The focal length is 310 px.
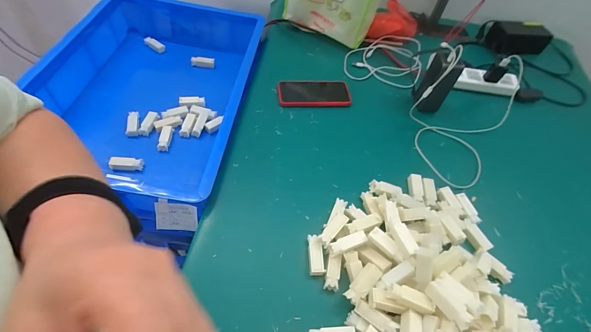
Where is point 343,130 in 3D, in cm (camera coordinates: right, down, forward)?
(10.6, -7.8, 68.8)

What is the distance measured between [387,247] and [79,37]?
975 millimetres

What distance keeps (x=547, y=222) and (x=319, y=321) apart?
480mm

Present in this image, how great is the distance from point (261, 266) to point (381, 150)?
1.167 ft

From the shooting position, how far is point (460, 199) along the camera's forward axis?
1.911ft

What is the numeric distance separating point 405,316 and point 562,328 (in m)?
0.271

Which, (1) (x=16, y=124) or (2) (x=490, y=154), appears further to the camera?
(2) (x=490, y=154)

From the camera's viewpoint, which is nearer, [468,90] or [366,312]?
[366,312]

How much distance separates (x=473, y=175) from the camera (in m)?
0.639

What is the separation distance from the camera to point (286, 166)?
2.028 ft

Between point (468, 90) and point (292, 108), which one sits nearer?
point (292, 108)

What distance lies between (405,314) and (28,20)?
1510mm

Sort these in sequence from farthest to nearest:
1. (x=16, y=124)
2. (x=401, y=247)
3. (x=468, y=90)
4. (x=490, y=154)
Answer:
1. (x=468, y=90)
2. (x=490, y=154)
3. (x=401, y=247)
4. (x=16, y=124)

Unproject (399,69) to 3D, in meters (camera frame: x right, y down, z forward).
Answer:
(0.276, -0.257, 0.824)

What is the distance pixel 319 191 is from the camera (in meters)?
0.582

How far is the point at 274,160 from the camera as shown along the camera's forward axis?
624 millimetres

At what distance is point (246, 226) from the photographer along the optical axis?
532mm

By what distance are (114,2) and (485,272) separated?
1.092m

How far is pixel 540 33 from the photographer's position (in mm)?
917

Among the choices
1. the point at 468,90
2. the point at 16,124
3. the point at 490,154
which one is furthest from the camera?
the point at 468,90

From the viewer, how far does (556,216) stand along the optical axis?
0.601 metres

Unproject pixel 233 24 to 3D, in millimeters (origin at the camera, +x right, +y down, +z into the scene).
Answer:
(-180, -410, 901)

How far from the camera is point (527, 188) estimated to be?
631 mm
